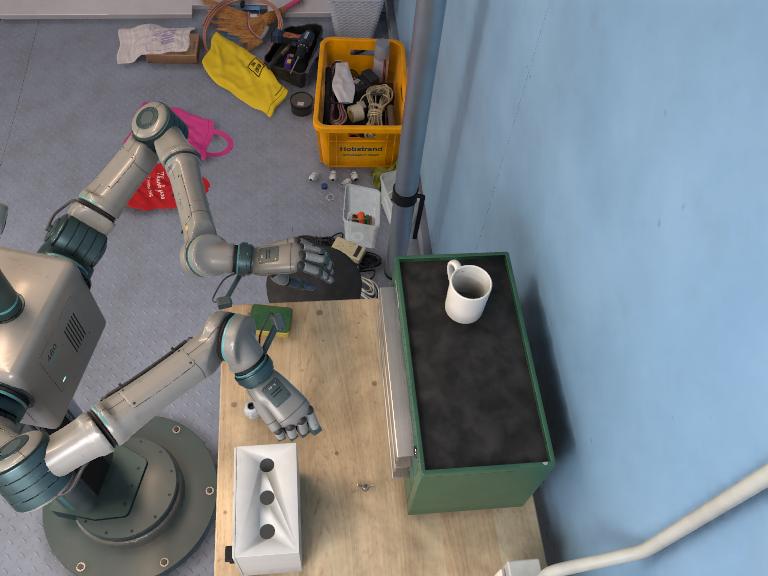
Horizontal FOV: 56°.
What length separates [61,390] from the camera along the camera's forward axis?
1386 millimetres

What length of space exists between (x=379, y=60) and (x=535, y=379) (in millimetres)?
2194

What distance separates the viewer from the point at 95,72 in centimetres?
335.2

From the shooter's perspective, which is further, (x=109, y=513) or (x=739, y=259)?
(x=109, y=513)

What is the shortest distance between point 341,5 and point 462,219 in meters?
1.630

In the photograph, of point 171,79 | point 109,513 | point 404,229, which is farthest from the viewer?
point 171,79

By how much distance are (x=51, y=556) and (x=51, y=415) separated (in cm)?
109.2

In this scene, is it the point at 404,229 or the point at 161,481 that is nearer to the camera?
the point at 161,481

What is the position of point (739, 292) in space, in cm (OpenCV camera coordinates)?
(40.1, 0.5, 80.8)

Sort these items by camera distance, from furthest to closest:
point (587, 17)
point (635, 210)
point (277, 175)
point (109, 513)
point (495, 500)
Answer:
1. point (277, 175)
2. point (109, 513)
3. point (495, 500)
4. point (587, 17)
5. point (635, 210)

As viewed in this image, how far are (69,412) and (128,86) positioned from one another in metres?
1.954

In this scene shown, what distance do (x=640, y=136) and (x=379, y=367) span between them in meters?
0.811

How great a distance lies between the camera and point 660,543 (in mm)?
981

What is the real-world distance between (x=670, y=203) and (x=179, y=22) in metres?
3.214

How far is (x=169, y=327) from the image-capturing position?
2.658m

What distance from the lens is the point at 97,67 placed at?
11.057 feet

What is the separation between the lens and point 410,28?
3.113 metres

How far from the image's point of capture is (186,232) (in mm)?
1349

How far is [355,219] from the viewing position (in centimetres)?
294.4

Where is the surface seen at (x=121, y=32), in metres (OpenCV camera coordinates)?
(-1.281, -1.247, 3.496)

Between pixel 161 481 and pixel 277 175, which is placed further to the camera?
pixel 277 175

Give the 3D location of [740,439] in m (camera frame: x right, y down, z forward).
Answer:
(0.407, 0.173, 0.819)

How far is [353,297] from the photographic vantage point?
7.287ft
